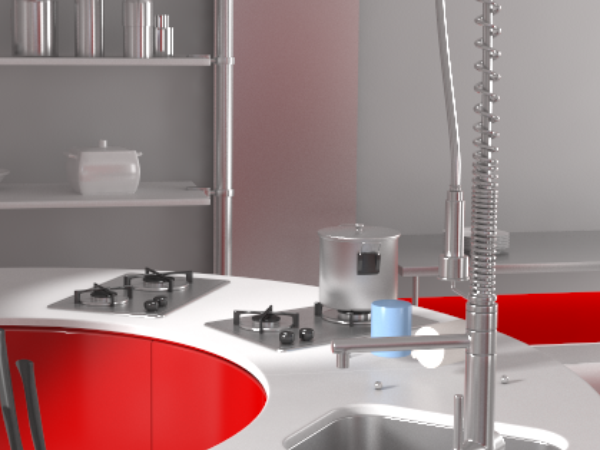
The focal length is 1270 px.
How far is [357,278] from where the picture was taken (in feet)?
9.26

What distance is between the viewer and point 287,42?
5134 millimetres

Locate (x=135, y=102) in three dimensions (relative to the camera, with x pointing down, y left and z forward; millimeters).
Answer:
(-496, 666, 5109)

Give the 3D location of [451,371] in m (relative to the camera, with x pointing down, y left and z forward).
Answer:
(0.28, -0.29, 2.49)

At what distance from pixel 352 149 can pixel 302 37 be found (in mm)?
508

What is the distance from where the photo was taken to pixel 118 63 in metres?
4.50

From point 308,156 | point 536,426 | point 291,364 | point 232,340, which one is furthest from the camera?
point 308,156

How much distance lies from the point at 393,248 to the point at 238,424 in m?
0.54

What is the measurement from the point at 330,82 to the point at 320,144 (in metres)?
0.26

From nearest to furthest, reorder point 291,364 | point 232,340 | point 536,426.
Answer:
point 536,426 < point 291,364 < point 232,340

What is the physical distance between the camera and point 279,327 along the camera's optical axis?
2788mm

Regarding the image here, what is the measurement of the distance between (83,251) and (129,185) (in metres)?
0.55

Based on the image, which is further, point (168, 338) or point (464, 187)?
point (464, 187)

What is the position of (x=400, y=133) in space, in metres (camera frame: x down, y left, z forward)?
(-0.39, -0.42, 5.36)

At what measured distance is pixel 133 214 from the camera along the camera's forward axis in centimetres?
518

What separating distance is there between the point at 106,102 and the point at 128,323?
7.76 ft

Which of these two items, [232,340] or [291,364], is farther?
[232,340]

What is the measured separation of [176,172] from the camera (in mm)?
5190

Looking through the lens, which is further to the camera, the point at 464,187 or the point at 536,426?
the point at 464,187

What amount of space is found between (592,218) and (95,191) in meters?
2.24

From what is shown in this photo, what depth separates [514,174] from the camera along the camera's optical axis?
18.0 feet

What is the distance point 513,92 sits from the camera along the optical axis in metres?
5.44

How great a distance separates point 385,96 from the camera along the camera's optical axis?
5.33 meters
